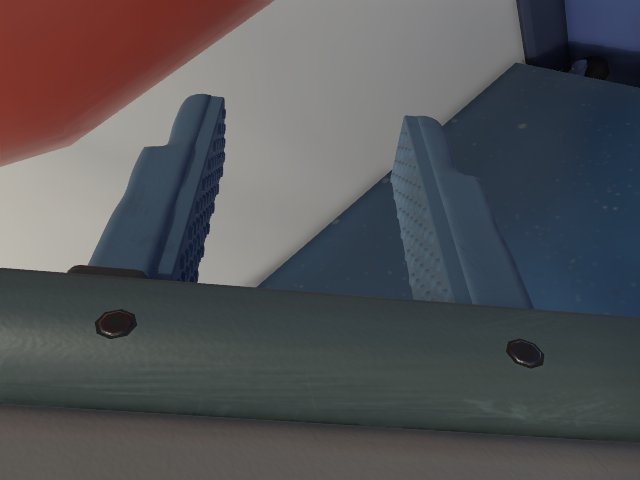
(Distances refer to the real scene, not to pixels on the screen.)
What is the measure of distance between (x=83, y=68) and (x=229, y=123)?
0.552 m

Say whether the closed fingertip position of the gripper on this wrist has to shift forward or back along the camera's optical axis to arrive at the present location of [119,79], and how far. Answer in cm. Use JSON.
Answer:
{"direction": "forward", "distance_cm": 6.8}

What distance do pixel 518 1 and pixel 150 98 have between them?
2.095 feet

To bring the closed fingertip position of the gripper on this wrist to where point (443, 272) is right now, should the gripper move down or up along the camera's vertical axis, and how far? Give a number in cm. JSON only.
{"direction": "down", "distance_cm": 3.3}

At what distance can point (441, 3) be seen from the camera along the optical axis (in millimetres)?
882

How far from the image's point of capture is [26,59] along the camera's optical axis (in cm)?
18.1

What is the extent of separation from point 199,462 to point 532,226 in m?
0.766

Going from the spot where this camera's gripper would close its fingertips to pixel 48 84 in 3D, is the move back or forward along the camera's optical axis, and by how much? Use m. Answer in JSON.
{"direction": "forward", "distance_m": 0.037}

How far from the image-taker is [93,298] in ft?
0.242

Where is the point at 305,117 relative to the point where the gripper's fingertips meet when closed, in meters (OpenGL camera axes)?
(-0.018, 0.141, -0.654)

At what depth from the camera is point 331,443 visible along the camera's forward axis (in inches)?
2.39

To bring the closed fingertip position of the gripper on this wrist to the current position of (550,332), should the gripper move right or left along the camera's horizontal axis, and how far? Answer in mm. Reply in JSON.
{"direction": "right", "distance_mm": 33}

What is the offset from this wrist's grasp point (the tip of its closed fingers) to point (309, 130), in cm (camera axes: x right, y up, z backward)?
(-1.2, 12.5, -66.7)

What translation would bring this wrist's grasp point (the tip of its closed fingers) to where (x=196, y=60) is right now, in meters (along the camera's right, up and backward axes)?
(-0.142, 0.182, -0.531)

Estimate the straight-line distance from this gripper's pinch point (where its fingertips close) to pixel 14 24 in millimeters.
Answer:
92

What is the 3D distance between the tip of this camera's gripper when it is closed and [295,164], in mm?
681

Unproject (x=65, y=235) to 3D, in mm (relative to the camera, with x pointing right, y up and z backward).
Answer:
(-292, 5, -681)

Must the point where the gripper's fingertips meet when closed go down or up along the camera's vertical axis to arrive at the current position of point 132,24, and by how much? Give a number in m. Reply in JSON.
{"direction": "up", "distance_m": 0.047}

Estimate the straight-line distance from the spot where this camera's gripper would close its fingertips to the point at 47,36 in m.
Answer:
0.089

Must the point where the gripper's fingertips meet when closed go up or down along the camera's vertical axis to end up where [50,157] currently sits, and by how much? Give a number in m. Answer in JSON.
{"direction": "up", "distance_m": 0.061}
